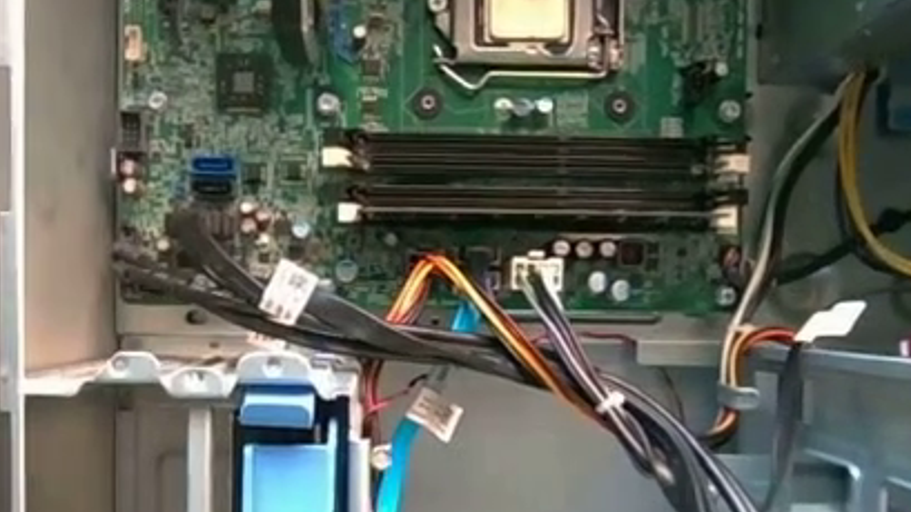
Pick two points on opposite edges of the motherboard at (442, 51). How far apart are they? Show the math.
Actual size ~ 24.0 cm
Opposite edges: (124, 44), (745, 59)
Size in the image = sqrt((745 - 124)**2 + (59 - 44)**2) = 621 px
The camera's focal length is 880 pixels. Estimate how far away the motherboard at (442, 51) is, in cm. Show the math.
Distance = focal length * actual size / size in the image = 880 * 24.0 / 621 = 34.0 cm
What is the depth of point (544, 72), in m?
0.336
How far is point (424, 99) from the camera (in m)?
0.339
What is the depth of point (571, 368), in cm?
29.2
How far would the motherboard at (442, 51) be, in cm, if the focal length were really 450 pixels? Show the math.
Distance = focal length * actual size / size in the image = 450 * 24.0 / 621 = 17.4 cm
